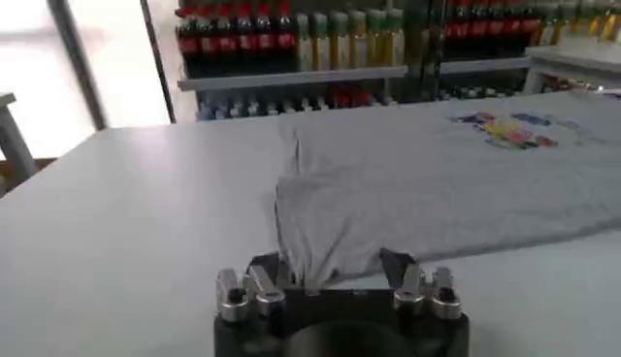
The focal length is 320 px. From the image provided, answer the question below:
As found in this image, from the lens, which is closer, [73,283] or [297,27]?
[73,283]

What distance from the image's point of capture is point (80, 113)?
184.7cm

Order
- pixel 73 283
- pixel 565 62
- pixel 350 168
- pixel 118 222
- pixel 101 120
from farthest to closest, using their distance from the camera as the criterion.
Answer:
pixel 101 120 > pixel 565 62 > pixel 350 168 > pixel 118 222 > pixel 73 283

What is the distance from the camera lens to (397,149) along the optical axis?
0.394 m

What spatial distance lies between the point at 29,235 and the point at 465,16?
1.453 meters

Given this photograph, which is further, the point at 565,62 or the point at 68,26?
the point at 68,26

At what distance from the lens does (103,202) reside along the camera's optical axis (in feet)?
1.028

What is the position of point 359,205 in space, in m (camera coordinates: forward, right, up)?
(0.286, 0.043, -0.020)

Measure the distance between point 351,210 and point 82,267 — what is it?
0.692ft

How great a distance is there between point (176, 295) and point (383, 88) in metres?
1.473

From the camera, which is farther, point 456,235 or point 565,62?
point 565,62

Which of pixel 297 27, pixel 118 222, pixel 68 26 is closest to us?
pixel 118 222

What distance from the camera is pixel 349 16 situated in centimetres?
121.4

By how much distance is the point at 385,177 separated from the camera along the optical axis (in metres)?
0.331

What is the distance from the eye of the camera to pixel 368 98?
133.4 centimetres

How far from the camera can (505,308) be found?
18.6 cm

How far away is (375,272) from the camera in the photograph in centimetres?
21.6

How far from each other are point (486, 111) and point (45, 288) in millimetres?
580

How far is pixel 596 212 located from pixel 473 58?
1.227 metres

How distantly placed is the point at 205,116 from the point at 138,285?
122.8cm

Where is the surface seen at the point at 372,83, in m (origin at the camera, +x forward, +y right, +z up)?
(1.507, 0.285, 0.465)

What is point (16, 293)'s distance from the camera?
8.39 inches

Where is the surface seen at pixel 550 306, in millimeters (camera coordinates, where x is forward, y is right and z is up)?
(186, 140, -72)
